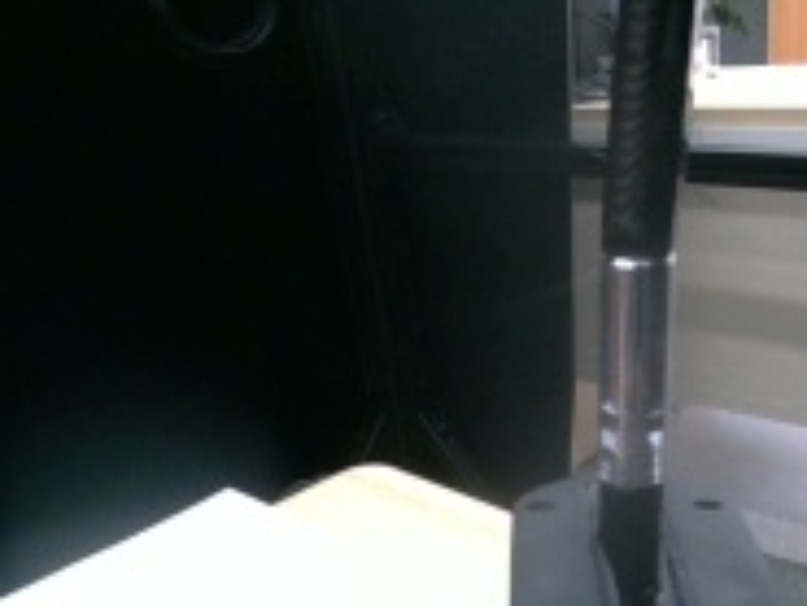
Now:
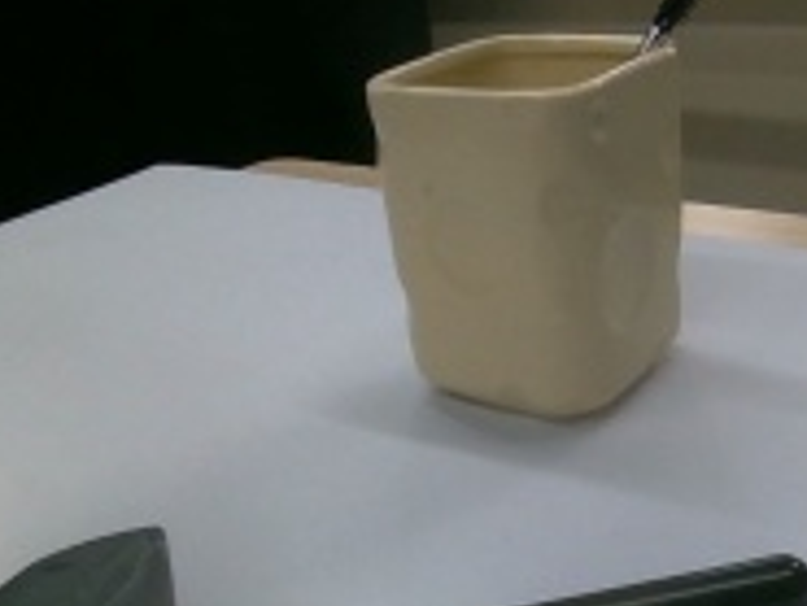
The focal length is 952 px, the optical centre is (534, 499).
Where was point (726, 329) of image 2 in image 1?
out of view
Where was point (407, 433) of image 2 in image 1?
out of view
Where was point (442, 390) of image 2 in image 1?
out of view
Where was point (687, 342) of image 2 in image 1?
out of view
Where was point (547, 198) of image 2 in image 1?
out of view
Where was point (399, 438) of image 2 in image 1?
out of view
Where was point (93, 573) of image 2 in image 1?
on the gripper
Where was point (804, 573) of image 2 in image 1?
out of view
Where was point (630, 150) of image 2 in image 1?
out of view
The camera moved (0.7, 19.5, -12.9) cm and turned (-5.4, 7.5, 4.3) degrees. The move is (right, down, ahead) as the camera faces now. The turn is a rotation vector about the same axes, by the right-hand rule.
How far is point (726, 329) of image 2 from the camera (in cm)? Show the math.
Match in image 1: out of view, so can't triangulate
Estimated depth ~ 37.3 cm
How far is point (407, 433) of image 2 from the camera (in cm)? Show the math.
Match in image 1: out of view, so can't triangulate
Estimated depth ~ 32.9 cm
